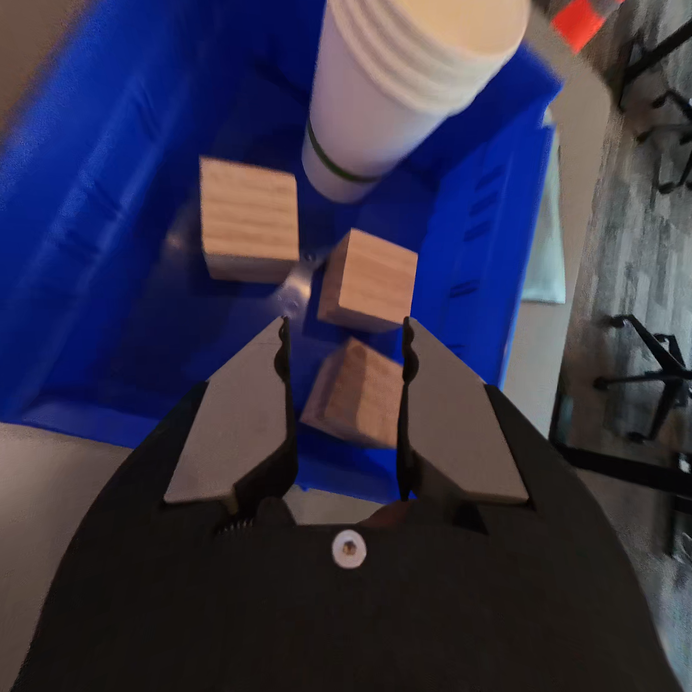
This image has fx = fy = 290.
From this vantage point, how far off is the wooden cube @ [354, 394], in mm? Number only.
172

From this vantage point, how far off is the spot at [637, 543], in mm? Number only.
1514

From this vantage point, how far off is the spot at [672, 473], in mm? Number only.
974

